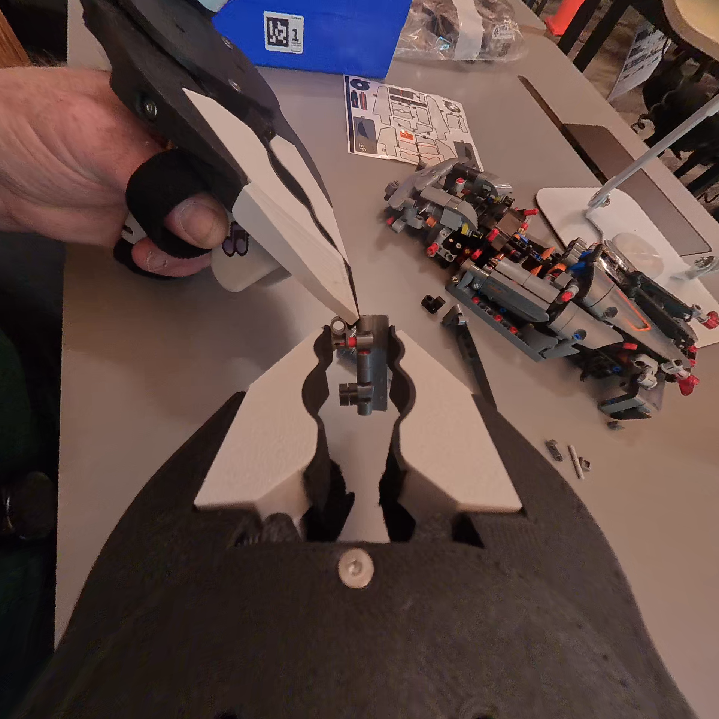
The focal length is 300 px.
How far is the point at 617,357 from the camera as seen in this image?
0.242 meters

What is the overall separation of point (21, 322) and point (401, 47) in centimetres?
52.3

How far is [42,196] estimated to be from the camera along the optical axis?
0.140 meters

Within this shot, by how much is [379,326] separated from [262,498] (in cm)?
9.2

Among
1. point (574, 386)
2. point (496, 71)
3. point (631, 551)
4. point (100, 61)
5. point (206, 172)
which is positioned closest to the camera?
point (206, 172)

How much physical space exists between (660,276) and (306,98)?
439 mm

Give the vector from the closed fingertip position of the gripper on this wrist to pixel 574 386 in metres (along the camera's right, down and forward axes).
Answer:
(0.180, 0.038, 0.102)

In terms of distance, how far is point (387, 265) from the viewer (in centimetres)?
26.3

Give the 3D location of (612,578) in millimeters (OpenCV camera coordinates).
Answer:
(44, 38, 52)

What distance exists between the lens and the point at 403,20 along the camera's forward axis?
33.2 cm

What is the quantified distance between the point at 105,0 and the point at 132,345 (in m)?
0.153

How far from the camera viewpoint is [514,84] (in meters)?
0.468

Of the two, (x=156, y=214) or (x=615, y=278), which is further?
(x=615, y=278)

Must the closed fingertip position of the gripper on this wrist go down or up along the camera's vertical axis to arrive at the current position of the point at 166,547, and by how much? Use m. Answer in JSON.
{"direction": "down", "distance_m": 0.049}

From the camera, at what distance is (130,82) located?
3.89 inches

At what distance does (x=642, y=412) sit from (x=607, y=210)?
0.903ft

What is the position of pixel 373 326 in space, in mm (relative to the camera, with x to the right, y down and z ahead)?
(6, -15, 137)

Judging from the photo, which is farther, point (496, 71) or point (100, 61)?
point (496, 71)

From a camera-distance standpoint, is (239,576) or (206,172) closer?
(239,576)

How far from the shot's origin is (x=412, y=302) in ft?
0.827

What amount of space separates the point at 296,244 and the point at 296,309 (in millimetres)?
109

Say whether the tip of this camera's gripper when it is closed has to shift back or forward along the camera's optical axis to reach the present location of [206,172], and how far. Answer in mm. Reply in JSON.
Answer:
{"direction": "back", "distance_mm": 42}

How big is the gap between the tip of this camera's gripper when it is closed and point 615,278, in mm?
207

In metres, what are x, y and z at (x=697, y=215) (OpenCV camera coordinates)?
(0.480, -0.205, 0.428)

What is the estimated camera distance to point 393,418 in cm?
20.8

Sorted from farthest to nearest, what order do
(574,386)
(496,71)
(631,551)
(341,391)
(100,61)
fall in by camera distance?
(496,71) > (100,61) > (574,386) > (631,551) > (341,391)

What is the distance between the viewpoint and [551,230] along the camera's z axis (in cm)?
33.7
